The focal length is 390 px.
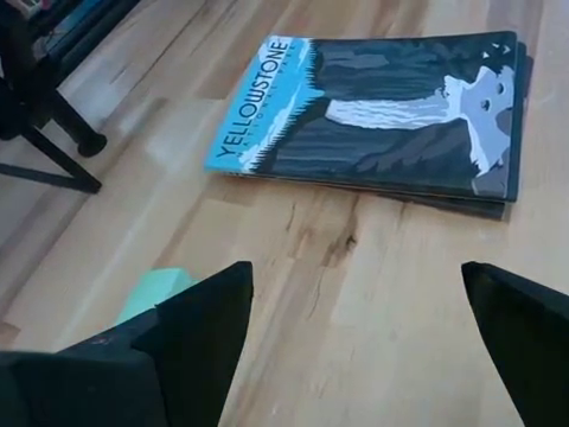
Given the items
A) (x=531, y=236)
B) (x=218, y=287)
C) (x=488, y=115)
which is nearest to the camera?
(x=218, y=287)

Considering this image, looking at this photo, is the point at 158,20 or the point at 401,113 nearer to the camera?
the point at 401,113

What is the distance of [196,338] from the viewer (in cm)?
7.6

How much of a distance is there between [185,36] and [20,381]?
1.642 ft

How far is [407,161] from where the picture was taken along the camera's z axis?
0.841 ft

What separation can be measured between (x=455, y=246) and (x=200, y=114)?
10.45 inches

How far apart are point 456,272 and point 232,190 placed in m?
0.178

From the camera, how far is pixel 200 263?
0.280 m

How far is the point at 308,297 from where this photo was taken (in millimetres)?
240

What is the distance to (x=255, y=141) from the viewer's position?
0.313m

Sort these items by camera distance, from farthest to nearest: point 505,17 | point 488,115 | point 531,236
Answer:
point 505,17 → point 488,115 → point 531,236

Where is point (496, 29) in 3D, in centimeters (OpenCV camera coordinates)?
(18.7, -16.3, 32.3)

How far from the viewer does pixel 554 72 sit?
0.277 m

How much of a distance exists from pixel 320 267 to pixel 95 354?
0.195m

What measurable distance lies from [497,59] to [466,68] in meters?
0.024

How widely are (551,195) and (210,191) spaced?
0.803 feet

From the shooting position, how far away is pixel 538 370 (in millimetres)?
71

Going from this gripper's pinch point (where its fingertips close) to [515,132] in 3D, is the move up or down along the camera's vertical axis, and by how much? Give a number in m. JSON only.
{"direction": "up", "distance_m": 0.075}

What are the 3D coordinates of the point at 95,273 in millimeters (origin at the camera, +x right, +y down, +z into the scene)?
(-144, 46, 306)

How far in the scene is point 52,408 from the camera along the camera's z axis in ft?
0.144

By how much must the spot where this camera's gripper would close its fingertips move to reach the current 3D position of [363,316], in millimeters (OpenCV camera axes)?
(27, 40, 114)

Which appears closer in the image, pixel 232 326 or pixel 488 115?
pixel 232 326

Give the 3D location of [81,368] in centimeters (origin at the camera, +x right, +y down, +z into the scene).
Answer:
(-2.4, 1.9, 4.8)

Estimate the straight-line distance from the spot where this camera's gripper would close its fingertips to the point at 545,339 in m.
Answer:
0.050

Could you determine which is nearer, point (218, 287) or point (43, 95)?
point (218, 287)

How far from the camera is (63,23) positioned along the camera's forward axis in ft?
1.107

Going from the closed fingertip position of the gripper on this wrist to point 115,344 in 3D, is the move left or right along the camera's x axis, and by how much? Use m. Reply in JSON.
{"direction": "left", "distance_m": 0.048}
